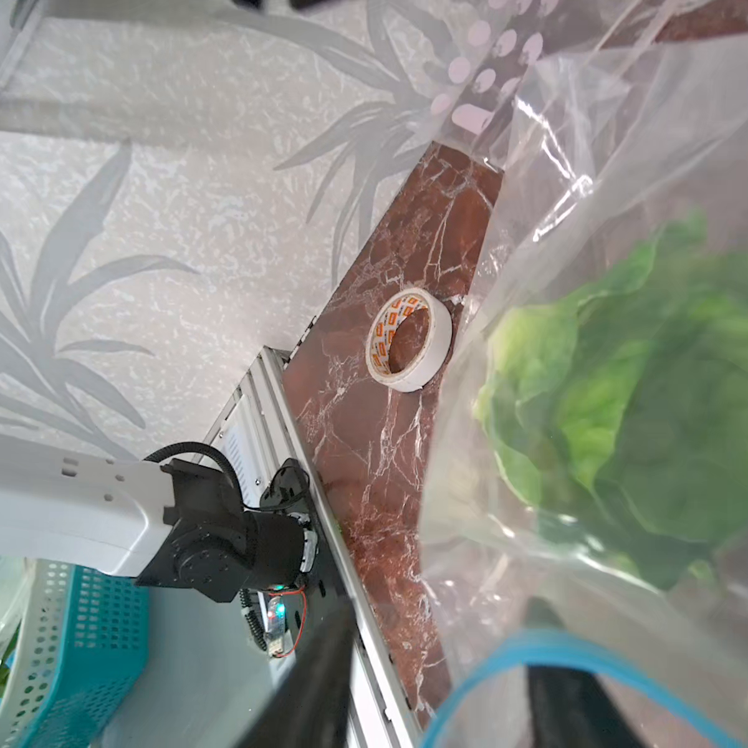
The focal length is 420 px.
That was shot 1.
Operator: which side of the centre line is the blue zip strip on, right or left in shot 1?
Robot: Right
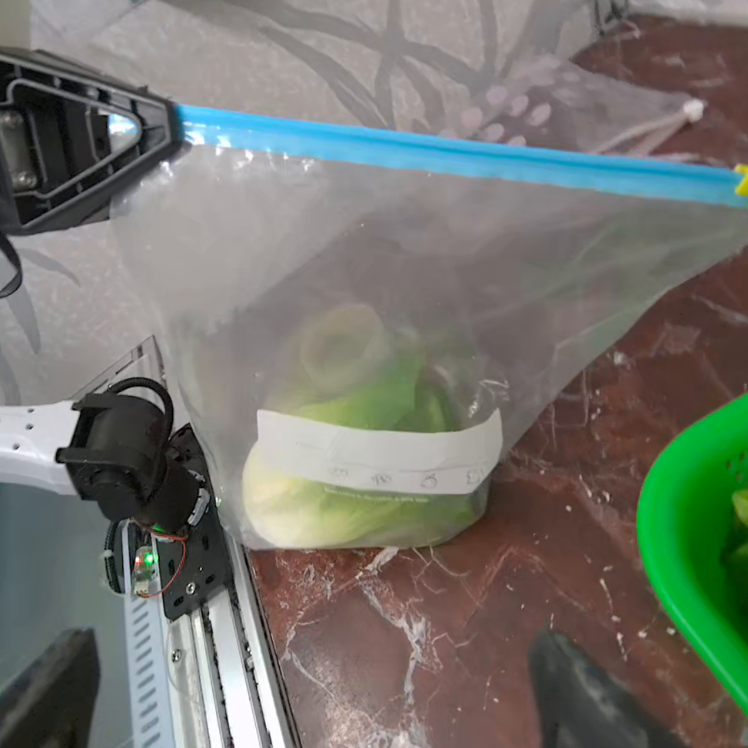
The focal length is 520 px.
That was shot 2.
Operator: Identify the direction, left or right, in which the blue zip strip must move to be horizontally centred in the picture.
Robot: Right
